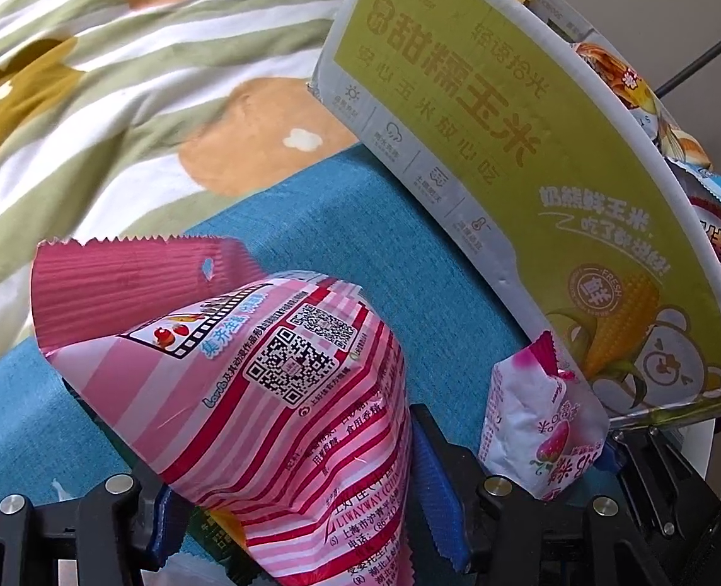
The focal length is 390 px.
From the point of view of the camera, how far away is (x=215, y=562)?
10.1cm

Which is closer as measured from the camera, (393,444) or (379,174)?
(393,444)

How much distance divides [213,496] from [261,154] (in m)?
0.39

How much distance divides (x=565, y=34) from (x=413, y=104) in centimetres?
23.9

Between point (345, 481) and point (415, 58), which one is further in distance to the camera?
point (415, 58)

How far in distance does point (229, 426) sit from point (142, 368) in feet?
0.07

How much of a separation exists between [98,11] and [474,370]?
691 millimetres

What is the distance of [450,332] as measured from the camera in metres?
0.20

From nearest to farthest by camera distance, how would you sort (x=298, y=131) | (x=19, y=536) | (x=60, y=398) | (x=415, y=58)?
1. (x=19, y=536)
2. (x=60, y=398)
3. (x=415, y=58)
4. (x=298, y=131)

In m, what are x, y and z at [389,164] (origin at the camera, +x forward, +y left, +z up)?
(0.208, -0.017, 0.071)

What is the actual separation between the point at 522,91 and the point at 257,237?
134 mm

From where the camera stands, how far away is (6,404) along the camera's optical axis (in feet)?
0.34

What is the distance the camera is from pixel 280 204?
0.20 metres

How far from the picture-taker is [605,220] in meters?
0.14

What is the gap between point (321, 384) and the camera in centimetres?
7.6

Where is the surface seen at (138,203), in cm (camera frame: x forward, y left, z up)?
(30.8, 19.9, 8.5)

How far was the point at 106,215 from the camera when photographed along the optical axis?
0.30m

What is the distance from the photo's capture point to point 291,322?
0.08 meters

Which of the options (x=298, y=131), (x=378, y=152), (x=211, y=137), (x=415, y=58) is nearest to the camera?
(x=415, y=58)

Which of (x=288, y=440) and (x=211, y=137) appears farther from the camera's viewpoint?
(x=211, y=137)

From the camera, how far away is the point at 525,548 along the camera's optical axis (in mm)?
58

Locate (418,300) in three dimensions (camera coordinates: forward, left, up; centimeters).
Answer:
(19.5, -3.0, -0.4)

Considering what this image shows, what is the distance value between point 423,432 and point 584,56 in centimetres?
24.0
